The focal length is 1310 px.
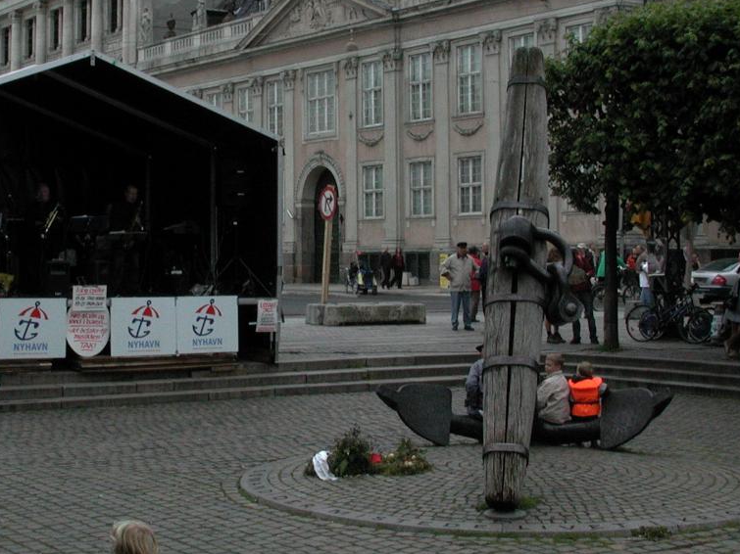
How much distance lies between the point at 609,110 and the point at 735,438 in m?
8.40

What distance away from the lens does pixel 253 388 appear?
18.5 m

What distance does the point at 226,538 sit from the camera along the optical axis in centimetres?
932

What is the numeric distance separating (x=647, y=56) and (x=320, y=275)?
37831mm

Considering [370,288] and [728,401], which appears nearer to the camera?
[728,401]

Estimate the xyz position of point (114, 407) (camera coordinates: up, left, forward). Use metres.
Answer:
(-1.72, 3.37, 17.15)

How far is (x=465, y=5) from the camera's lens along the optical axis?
49061 millimetres

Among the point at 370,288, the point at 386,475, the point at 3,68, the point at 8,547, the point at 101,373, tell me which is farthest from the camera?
the point at 3,68

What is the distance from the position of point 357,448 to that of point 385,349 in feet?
34.4

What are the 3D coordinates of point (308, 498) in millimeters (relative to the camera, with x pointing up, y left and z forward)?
(-1773, 497, 10525)

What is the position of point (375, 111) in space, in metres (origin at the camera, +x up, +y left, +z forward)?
(6.90, -0.24, 54.23)

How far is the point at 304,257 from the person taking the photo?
191 feet

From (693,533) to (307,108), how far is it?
49.5 m

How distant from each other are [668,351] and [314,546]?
14.6 metres

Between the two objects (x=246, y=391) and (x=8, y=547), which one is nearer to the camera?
(x=8, y=547)

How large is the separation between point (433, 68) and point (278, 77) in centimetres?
1023

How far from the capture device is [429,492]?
34.9 ft

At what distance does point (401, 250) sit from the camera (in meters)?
52.2

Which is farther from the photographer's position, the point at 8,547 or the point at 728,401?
the point at 728,401

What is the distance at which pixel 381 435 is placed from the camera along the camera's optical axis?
1443 cm

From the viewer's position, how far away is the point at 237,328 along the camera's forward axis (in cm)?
1915

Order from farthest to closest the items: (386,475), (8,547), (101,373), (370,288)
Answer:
(370,288)
(101,373)
(386,475)
(8,547)

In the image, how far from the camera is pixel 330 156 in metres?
56.3
